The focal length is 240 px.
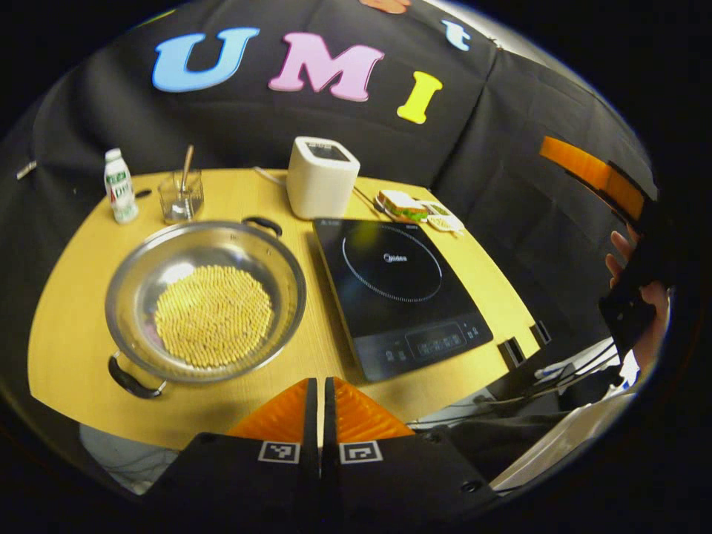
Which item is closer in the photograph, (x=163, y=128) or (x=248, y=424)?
(x=248, y=424)

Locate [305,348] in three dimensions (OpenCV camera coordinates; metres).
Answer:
(-0.066, 0.125, 0.298)

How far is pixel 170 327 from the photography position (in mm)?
235

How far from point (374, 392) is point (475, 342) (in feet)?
0.60

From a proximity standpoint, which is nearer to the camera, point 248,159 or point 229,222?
point 229,222

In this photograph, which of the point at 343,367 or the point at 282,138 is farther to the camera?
the point at 282,138

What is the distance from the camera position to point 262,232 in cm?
34.5

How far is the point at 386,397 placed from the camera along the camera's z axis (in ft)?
0.89

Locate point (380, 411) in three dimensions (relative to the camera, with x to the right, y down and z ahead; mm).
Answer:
(15, 78, 93)

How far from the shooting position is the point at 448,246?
60.8 cm

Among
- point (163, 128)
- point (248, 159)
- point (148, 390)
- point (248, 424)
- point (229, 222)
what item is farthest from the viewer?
point (248, 159)

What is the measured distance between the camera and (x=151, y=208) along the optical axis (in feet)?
1.32

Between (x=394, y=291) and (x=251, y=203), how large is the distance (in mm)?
418

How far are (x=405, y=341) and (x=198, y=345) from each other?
0.27 metres

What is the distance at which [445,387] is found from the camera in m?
0.31

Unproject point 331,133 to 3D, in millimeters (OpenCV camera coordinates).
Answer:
(-66, -547, 727)

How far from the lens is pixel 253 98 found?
0.52 metres

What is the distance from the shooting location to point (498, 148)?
79.6 centimetres

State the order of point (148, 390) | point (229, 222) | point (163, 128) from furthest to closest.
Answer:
point (163, 128) > point (229, 222) > point (148, 390)

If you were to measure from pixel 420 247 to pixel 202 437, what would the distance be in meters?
0.47

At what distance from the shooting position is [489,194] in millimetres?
925

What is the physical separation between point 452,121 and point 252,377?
1.22m

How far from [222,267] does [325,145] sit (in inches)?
16.84
